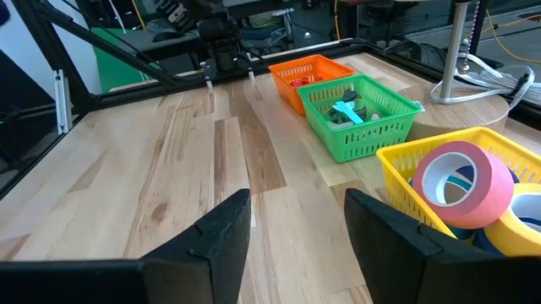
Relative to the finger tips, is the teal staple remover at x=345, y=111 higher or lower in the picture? higher
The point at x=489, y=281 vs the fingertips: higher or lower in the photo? lower
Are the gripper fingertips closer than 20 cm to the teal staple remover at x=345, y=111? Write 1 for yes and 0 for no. 0
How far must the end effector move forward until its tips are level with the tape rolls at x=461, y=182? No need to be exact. 11 cm
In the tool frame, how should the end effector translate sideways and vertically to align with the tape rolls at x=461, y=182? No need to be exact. right by 15 cm; down by 5 cm
